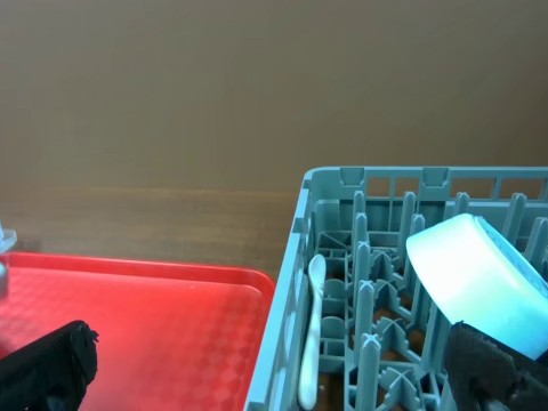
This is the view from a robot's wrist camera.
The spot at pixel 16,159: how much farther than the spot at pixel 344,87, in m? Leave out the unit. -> 0.18
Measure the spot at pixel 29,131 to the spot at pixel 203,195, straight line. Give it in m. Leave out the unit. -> 0.38
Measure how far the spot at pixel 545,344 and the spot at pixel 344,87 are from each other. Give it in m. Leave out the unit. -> 0.44
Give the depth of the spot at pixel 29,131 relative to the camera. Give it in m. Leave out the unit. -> 0.71
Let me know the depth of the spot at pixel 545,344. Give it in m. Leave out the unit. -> 0.23
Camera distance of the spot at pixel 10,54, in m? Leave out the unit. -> 0.65
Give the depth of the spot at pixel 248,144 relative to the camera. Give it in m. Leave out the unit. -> 0.64
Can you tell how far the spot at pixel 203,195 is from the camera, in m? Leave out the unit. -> 0.67
